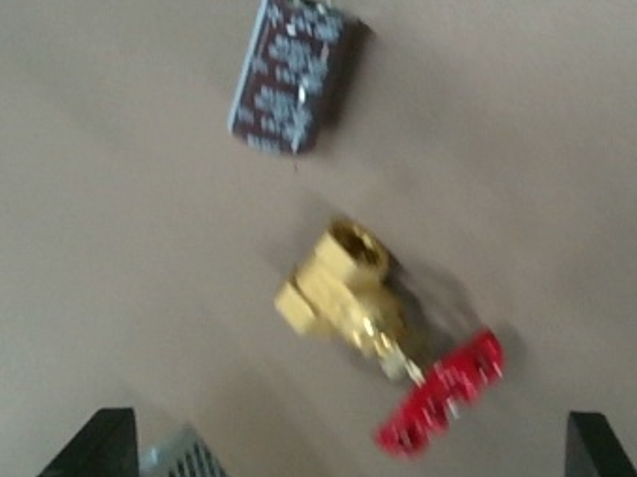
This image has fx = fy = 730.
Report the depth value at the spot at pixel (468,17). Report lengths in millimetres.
222 millimetres
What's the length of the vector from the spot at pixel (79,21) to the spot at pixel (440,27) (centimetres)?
13.3 centimetres
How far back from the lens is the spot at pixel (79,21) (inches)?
10.6 inches
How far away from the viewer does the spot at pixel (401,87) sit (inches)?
9.3 inches
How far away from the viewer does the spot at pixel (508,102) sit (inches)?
8.9 inches
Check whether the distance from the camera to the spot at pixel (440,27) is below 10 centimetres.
no
